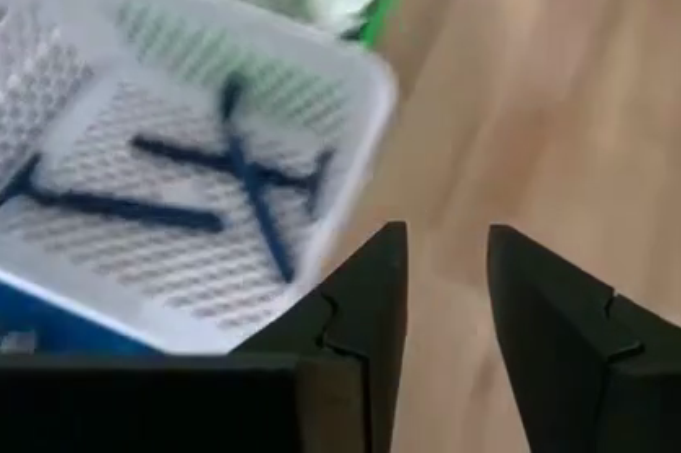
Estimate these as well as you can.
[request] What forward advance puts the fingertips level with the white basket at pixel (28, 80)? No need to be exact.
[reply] ~16cm
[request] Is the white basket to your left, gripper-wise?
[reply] yes
